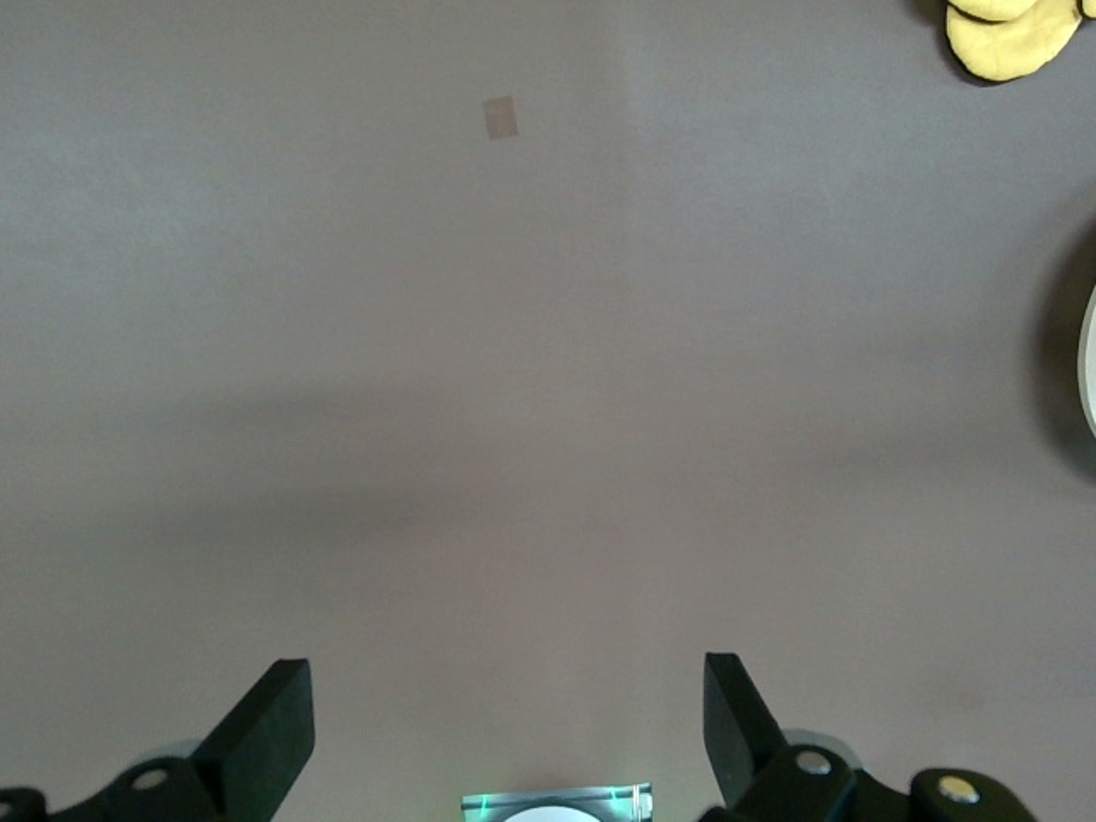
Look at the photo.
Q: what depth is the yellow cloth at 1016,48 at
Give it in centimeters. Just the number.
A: 51.8
